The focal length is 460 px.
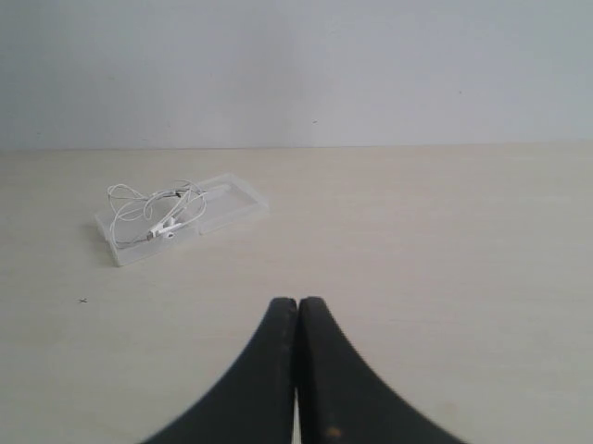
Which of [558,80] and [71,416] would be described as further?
[558,80]

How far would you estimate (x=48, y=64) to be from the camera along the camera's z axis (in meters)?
0.756

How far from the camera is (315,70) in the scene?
67.5 cm

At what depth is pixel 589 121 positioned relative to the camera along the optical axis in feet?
2.106

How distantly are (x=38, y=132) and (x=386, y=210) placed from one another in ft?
2.155

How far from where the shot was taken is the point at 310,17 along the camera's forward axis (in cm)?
63.6

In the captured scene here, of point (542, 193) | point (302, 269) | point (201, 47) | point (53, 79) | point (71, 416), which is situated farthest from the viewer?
point (53, 79)

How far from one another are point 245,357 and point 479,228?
1.513ft

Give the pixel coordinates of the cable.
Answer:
[152, 208]

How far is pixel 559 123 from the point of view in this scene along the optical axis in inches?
25.59

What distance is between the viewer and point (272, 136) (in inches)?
29.35

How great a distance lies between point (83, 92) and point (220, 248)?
447 millimetres

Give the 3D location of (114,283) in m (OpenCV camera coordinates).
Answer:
(-0.184, 0.081, 0.468)

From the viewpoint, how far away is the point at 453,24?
0.608m

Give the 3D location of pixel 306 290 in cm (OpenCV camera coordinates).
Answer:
(1.1, 8.2, 43.1)

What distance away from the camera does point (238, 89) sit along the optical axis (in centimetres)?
71.4

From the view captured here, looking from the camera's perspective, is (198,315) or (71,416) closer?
(71,416)

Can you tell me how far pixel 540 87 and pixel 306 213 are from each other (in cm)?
37.1
